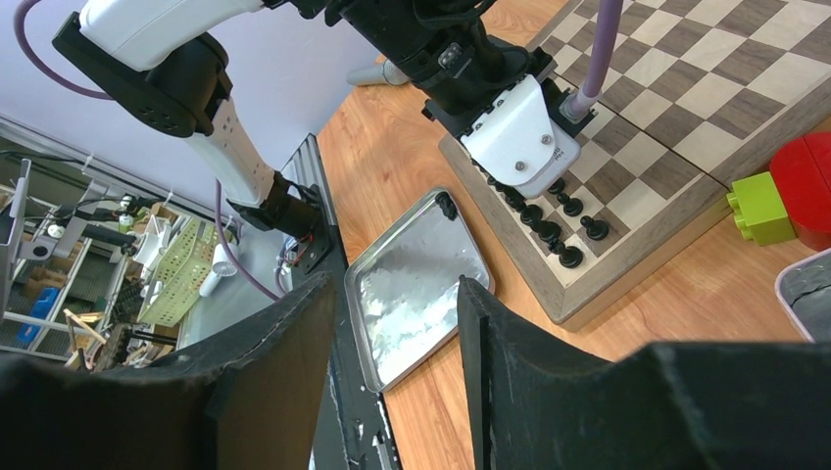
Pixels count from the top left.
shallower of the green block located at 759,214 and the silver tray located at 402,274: The green block
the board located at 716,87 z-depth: 29cm
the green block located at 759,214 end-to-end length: 4cm
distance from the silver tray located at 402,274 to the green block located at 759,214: 34cm
